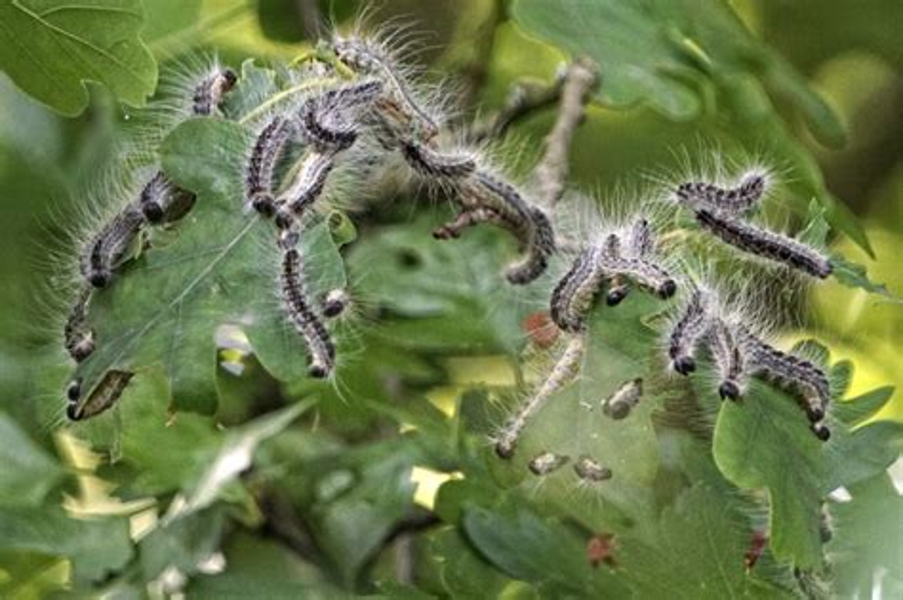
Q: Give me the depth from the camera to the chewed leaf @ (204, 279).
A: 46.9 centimeters.
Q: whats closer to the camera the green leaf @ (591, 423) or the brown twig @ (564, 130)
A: The green leaf.
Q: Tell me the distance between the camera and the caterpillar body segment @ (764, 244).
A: 48.1 centimeters.
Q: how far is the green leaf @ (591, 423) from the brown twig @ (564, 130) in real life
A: 13.8 centimeters.
